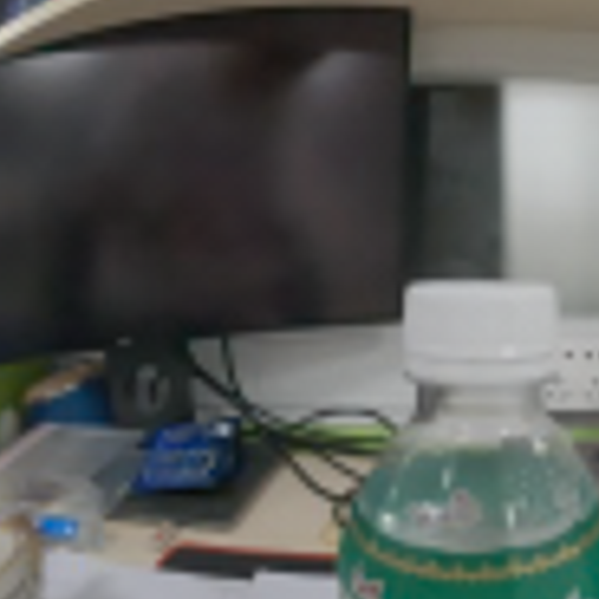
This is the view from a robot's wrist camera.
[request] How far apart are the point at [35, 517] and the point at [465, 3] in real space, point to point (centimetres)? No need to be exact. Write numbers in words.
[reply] Sixty-two centimetres.
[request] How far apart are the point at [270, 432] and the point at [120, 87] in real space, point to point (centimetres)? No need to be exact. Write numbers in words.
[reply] Forty-one centimetres.
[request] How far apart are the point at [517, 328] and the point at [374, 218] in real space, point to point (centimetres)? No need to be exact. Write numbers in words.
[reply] Forty-six centimetres.
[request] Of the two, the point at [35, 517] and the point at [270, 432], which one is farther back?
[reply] The point at [270, 432].
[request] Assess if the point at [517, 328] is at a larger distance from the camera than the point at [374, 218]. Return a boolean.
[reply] False
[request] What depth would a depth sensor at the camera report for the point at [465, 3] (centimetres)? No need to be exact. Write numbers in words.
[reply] Forty-nine centimetres.
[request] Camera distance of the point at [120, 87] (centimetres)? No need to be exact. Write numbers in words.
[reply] Fifty-two centimetres.
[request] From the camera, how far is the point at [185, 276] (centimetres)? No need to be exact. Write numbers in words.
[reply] Fifty-four centimetres.
